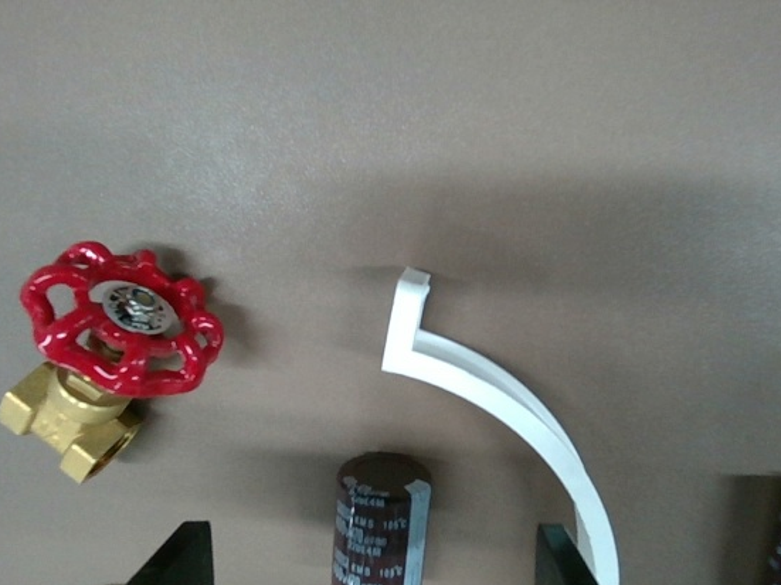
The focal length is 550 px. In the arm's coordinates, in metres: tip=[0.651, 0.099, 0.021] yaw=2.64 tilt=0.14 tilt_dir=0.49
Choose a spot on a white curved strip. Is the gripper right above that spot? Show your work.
White curved strip: at (518, 411)
Spot straight below the gripper: (374, 553)
Error right in the picture ≈ 0.042 m
Error up in the picture ≈ 0.045 m
Picture right, in the arm's axes = (cos(yaw), sin(yaw)) = (cos(2.64), sin(2.64)) = (-0.877, 0.481)
Picture up, in the arm's axes = (-sin(yaw), cos(yaw)) = (-0.481, -0.877)
Move = error right × picture right + error up × picture up = 0.042 × (-0.877, 0.481) + 0.045 × (-0.481, -0.877) = (-0.058, -0.019) m
Goal = tip + move = (0.651, 0.099) + (-0.058, -0.019) = (0.593, 0.080) m
Distance to move = √((-0.058)² + (-0.019)²) = 0.061 m
Lined up (within 0.02 m)? 0.061 ≥ 0.02, so no
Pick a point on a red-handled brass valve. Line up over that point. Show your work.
Red-handled brass valve: at (101, 354)
Spot straight below the gripper: (374, 553)
Error right in the picture ≈ -0.065 m
Error up in the picture ≈ 0.065 m
Picture right, in the arm's axes = (cos(yaw), sin(yaw)) = (cos(2.64), sin(2.64)) = (-0.877, 0.481)
Picture up, in the arm's axes = (-sin(yaw), cos(yaw)) = (-0.481, -0.877)
Move = error right × picture right + error up × picture up = -0.065 × (-0.877, 0.481) + 0.065 × (-0.481, -0.877) = (0.026, -0.088) m
Goal = tip + move = (0.651, 0.099) + (0.026, -0.088) = (0.677, 0.011) m
Distance to move = √(0.026² + (-0.088)²) = 0.092 m
Lined up before the move (within 0.02 m)? 0.092 ≥ 0.02, so no
